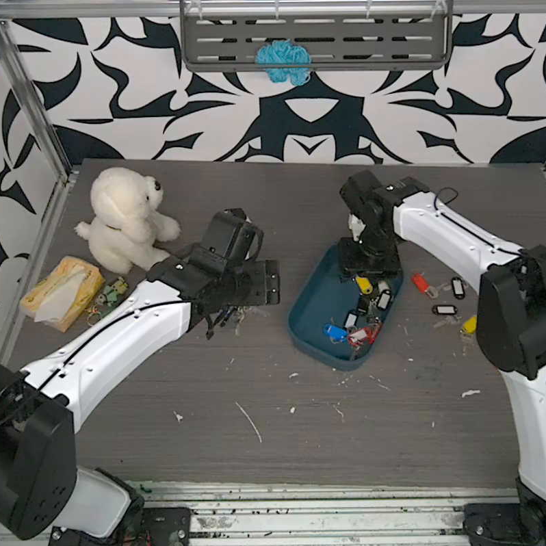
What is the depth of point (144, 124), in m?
1.168
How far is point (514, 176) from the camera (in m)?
1.231
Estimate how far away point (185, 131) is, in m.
1.190
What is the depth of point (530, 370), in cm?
58.9
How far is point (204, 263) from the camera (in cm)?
65.8
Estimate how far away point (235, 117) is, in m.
1.156
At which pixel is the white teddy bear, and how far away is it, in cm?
(126, 229), 92.3 cm
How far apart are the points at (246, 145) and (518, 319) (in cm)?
79.3
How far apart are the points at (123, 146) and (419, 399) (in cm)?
84.2
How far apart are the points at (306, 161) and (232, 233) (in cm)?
61.6
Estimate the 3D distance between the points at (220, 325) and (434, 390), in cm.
39.8
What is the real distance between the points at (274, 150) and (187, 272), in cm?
66.8
